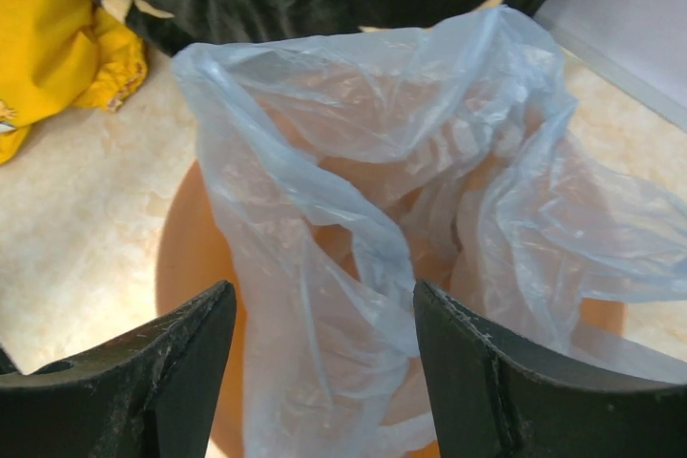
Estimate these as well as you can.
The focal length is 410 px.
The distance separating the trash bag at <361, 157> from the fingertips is 8.8cm.
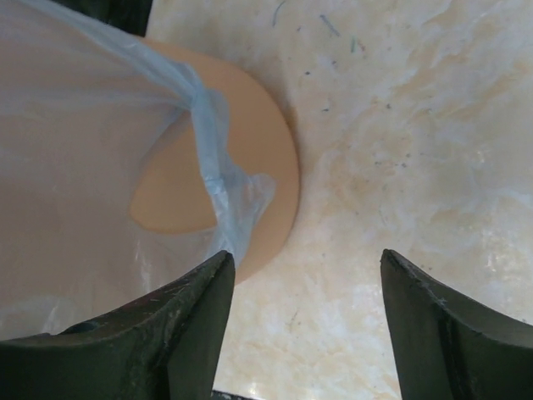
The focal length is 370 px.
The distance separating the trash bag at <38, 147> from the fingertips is 12.4cm.
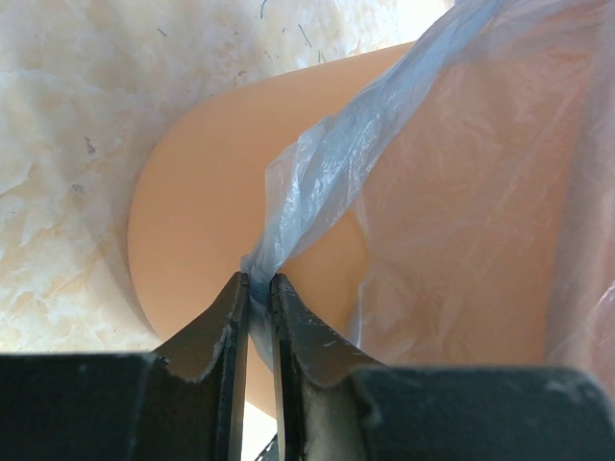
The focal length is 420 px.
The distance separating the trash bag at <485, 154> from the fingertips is 8.6cm.
